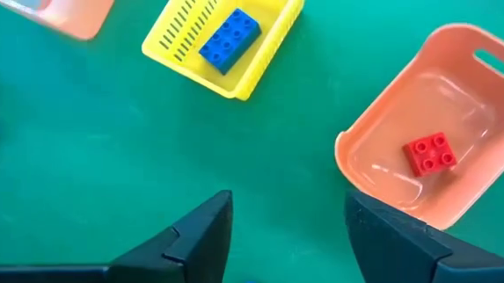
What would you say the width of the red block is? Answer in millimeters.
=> 36
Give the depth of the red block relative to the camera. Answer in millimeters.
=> 254
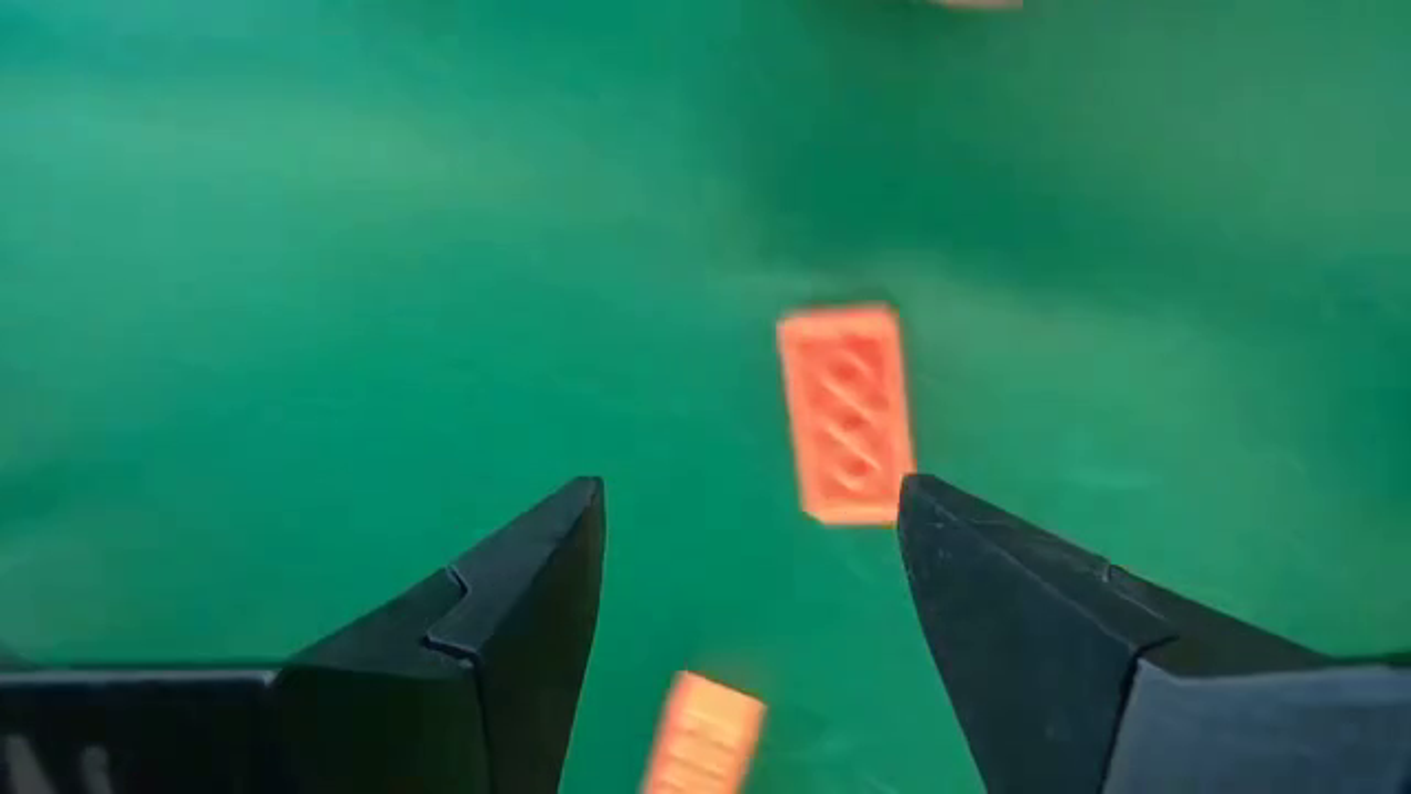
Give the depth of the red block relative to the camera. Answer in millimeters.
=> 236
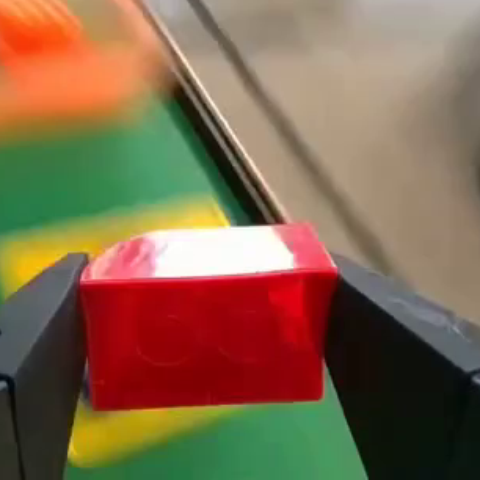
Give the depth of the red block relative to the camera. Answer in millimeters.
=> 91
